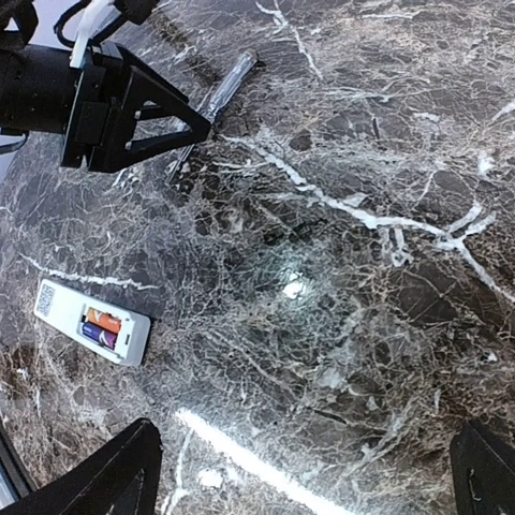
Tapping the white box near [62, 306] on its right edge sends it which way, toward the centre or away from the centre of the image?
away from the centre
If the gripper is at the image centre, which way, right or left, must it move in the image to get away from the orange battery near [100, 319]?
right
